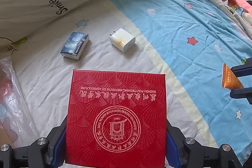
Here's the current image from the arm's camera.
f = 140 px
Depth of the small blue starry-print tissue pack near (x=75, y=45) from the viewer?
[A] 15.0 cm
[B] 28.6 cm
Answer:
B
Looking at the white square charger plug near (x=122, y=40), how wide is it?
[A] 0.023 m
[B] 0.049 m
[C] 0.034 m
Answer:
B
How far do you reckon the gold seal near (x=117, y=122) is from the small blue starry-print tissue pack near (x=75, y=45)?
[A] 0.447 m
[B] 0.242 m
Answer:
B
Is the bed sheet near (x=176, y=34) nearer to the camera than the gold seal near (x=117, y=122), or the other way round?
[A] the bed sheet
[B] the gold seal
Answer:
B
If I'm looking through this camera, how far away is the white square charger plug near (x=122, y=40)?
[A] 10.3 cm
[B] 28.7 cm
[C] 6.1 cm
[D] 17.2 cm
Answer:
B
